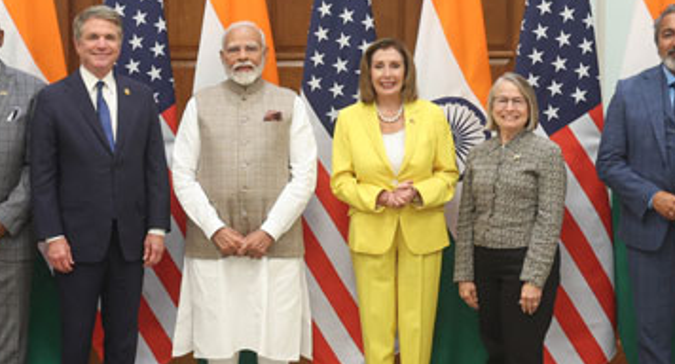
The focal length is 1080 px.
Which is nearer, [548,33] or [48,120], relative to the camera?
[48,120]

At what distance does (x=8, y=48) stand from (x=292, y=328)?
1632 millimetres

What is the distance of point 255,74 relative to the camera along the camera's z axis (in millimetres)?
4028

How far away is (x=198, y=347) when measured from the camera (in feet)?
13.1

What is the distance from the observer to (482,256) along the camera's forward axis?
4.11 metres

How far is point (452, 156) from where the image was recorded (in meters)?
4.16

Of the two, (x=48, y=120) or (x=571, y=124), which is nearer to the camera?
(x=48, y=120)

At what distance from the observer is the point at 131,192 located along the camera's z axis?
3.86m

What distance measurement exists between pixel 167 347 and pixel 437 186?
128 centimetres

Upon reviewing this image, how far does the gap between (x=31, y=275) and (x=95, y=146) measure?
0.58 m

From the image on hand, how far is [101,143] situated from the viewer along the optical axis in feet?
12.5

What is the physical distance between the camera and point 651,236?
4.11 meters

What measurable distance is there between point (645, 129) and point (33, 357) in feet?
8.27

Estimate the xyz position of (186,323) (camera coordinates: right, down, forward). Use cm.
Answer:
(-57, 54, 405)

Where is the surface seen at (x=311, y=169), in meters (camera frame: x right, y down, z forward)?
(-0.10, -0.05, 4.02)

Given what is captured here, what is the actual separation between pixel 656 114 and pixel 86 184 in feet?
6.88

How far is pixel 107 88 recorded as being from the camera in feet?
12.9

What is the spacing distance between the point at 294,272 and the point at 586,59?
1.50 metres

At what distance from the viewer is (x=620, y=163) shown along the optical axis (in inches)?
164

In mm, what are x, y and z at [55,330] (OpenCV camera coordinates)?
(-1141, 605, 4267)
